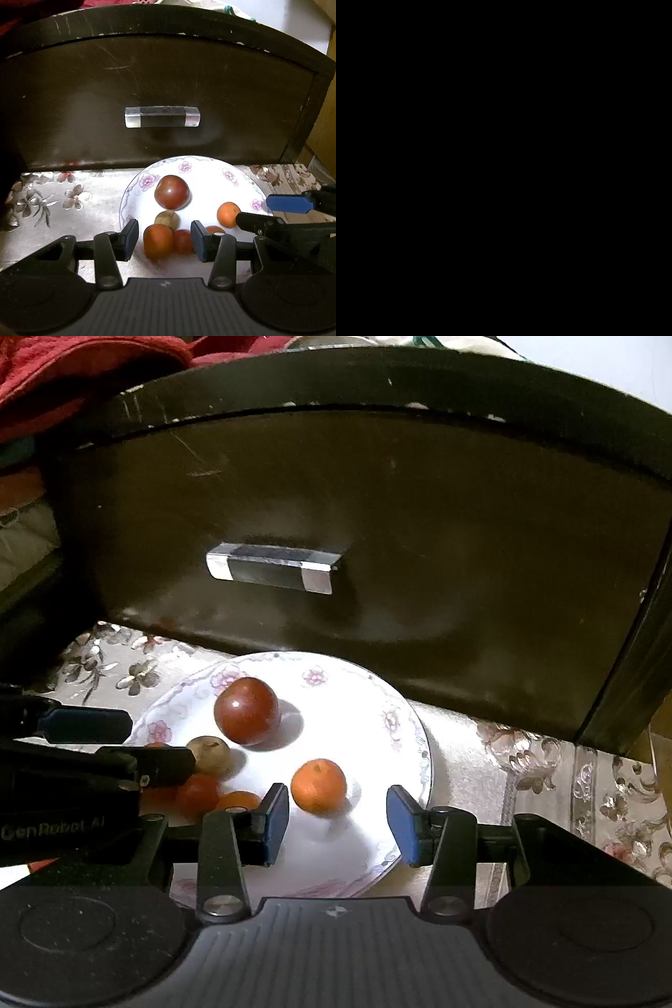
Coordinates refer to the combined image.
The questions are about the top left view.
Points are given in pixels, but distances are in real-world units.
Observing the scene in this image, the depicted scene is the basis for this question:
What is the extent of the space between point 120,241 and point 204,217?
0.488 feet

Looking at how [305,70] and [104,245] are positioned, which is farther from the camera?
[305,70]

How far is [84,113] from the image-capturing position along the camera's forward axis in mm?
219

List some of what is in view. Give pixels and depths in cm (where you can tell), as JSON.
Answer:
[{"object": "glass handle", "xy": [162, 120]}, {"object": "floral cloth", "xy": [59, 201], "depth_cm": 23.5}, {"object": "white floral plate", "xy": [217, 180], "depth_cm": 26.5}, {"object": "orange", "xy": [228, 214], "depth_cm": 20.9}, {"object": "brown round fruit", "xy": [166, 218], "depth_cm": 20.1}, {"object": "redder fruit", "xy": [183, 241], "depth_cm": 18.1}]

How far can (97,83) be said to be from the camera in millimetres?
196

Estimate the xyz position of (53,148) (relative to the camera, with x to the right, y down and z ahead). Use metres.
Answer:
(-0.166, -0.031, 0.245)

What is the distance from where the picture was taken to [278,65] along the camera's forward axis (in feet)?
0.644

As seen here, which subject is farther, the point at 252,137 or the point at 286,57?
the point at 252,137

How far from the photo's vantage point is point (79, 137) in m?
0.241

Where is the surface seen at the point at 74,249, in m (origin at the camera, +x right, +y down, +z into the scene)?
(-0.045, 0.039, 0.079)

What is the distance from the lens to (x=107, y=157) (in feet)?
0.890

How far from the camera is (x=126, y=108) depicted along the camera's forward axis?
0.724ft

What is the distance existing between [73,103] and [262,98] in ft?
0.812

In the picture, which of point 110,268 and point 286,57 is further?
point 286,57

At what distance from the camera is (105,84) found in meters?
0.199

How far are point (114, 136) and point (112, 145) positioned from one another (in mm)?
16

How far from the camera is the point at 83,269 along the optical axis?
0.575 ft

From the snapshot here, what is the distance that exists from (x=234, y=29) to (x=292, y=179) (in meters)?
0.264
